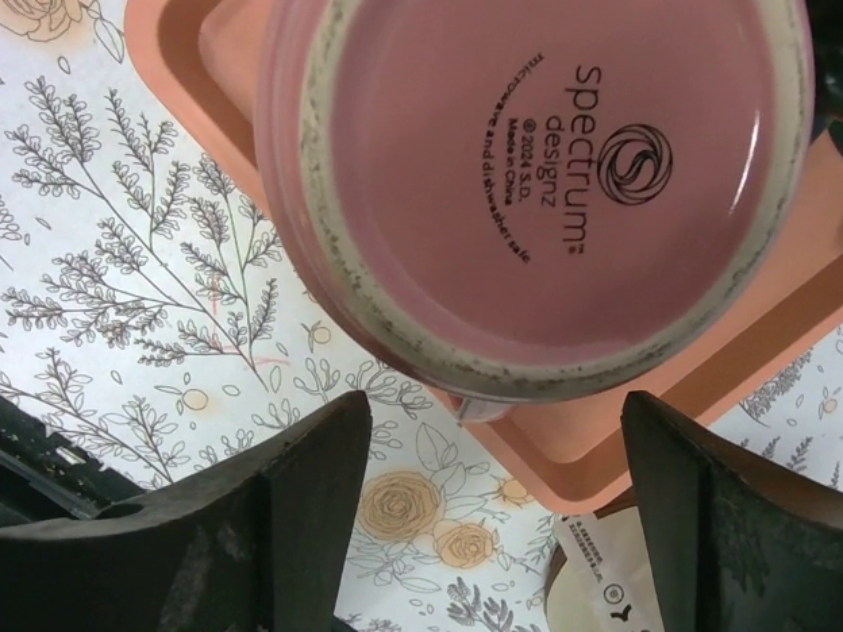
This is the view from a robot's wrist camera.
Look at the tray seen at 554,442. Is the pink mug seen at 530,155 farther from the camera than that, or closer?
Closer
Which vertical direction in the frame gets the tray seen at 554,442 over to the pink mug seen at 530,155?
Up
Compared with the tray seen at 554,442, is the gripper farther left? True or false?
True
